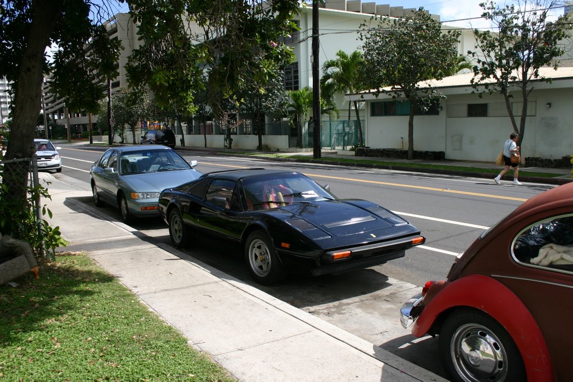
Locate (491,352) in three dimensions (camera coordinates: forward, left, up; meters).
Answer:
(3.51, -1.41, -1.11)

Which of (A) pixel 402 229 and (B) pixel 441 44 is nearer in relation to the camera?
(A) pixel 402 229

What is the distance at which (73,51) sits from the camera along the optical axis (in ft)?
28.2

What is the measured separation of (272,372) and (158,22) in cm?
637

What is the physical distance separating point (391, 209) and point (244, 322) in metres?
7.17

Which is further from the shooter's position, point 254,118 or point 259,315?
point 254,118

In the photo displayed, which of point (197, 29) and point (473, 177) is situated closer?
point (473, 177)

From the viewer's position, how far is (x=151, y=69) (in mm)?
8953

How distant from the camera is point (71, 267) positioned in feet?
22.6

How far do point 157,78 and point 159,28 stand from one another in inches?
34.9

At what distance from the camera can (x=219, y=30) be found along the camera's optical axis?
29.0 feet

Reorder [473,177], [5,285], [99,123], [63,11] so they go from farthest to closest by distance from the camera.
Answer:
1. [99,123]
2. [473,177]
3. [63,11]
4. [5,285]

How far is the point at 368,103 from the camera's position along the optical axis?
2859 cm

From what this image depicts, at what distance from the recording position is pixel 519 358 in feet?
11.0

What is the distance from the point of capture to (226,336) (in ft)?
15.1

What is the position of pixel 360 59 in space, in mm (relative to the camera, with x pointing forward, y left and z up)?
(29938, -4335, 7688)

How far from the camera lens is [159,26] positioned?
8.16 m

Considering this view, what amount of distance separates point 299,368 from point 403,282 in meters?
3.03

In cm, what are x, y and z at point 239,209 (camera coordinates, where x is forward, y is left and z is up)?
(716, 66, -26)

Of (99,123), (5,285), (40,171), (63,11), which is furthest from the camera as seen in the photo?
(99,123)

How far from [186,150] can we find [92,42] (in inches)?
1372

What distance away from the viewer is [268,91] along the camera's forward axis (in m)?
33.9

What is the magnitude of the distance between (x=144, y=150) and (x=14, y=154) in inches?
220
